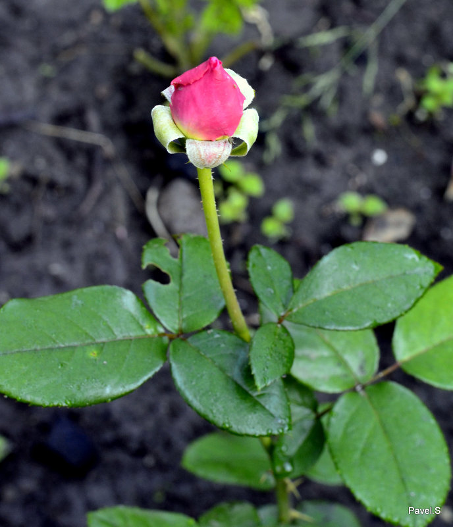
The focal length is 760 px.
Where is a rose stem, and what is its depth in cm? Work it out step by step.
Location: (234, 305)
Opposite edges: (199, 168), (286, 521)
Size in the image = √((286 - 199)² + (521 - 168)²) = 364 px
True size ≈ 13.4 cm
Distance = focal length × true size / size in the image = 760 × 13.4 / 364 = 28.0 cm
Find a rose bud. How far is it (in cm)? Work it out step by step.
Location: (207, 114)
Opposite edges: (174, 152), (238, 75)
Size in the image = √((238 - 174)² + (152 - 75)²) = 100 px
True size ≈ 3.3 cm
Distance = focal length × true size / size in the image = 760 × 3.3 / 100 = 25.1 cm
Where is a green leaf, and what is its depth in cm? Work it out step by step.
Location: (362, 286)
Opposite edges: (288, 308), (437, 264)
Size in the image = √((437 - 288)² + (308 - 264)²) = 155 px
True size ≈ 6.1 cm
Distance = focal length × true size / size in the image = 760 × 6.1 / 155 = 29.9 cm
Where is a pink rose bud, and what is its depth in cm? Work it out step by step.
Location: (207, 102)
Opposite edges: (202, 63), (211, 140)
Size in the image = √((211 - 202)² + (140 - 63)²) = 78 px
True size ≈ 2.5 cm
Distance = focal length × true size / size in the image = 760 × 2.5 / 78 = 24.4 cm
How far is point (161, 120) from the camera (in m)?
0.256
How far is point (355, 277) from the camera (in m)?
0.300
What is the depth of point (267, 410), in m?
0.279
